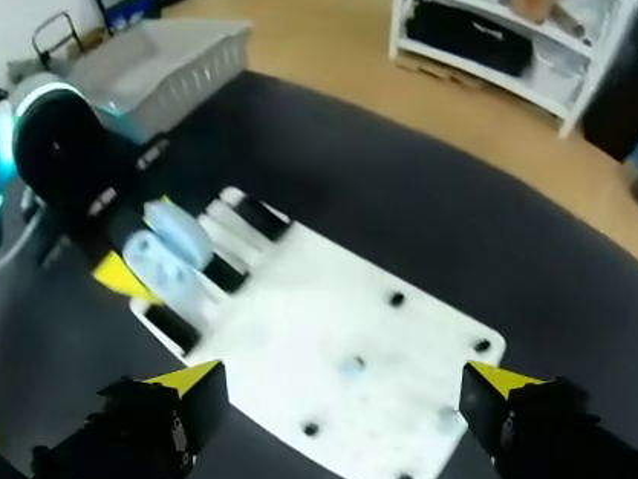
How far back from the lens is the case located at (x=175, y=242)? No need to be exact. Reply in plain English. Estimated at 0.15 meters.
Estimate the distance that separates the case located at (x=175, y=242) and the board located at (x=289, y=329). No need to be exact. Reply in plain English. The distance is about 0.13 meters.
Seen from the camera, which is farther off, point (x=240, y=143) or the board located at (x=289, y=329)? Reply in plain English. Point (x=240, y=143) sits farther back.
So which is further, point (x=86, y=320) or point (x=236, y=13)? Reply in plain English. Probably point (x=236, y=13).
Which sits further from the lens, point (x=551, y=172) or point (x=331, y=6)? Reply in plain English. Point (x=331, y=6) is further away.
Let me check the distance from point (x=86, y=320) to point (x=240, y=143). No need to be exact. Reply in plain English. They're about 0.26 meters apart.
how far is it point (x=323, y=184) to point (x=236, y=13)
No need to be exact. Reply in plain English. Looks like 2.91 meters.
How distant is point (x=620, y=300) from point (x=551, y=172)? No need to be exact. Reply in plain English. I'd say 1.35 meters.
